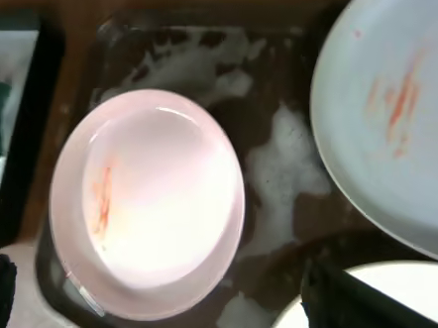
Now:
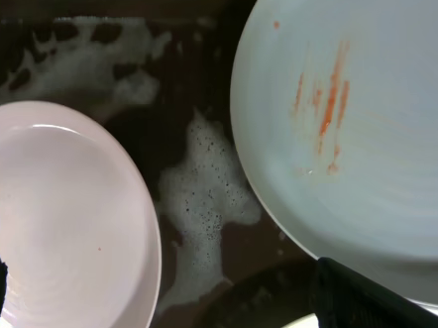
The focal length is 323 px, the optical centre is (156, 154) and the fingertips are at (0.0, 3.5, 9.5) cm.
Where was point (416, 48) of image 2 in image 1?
out of view
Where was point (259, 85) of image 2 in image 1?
[336, 83]
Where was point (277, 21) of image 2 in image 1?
[359, 30]
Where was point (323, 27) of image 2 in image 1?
[400, 36]
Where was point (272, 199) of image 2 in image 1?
[341, 176]
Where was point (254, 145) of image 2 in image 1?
[327, 129]
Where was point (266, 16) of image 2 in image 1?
[348, 26]
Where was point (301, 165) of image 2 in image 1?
[370, 149]
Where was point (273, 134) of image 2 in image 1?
[346, 122]
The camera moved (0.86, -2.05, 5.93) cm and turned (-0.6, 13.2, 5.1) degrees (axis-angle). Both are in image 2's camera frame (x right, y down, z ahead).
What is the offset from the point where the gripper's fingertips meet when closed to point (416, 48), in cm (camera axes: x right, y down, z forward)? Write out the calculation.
In image 1: out of view, so can't triangulate
Depth ~ 15.6 cm
Right of the camera ~ 12.7 cm
Down from the camera ~ -5.2 cm
Offset = (right, down, depth) - fingertips = (12.7, -5.2, 15.6) - (0.0, 3.5, 9.5) = (12.7, -8.7, 6.1) cm
Between the fingers? no
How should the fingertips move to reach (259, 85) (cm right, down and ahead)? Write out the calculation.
In image 1: (336, 83)
Lens distortion: small, but the shift is too small to rely on once the turn is undone
Depth ~ 16.6 cm
Right of the camera = (x - centre x) * depth / focal length = (259 - 156) * 16.6 / 323 = 5.3 cm
Down from the camera = (y - centre y) * depth / focal length = (85 - 154) * 16.6 / 323 = -3.5 cm
Offset = (right, down, depth) - fingertips = (5.3, -3.5, 16.6) - (0.0, 3.5, 9.5) = (5.3, -7.0, 7.1) cm
Between the fingers? no
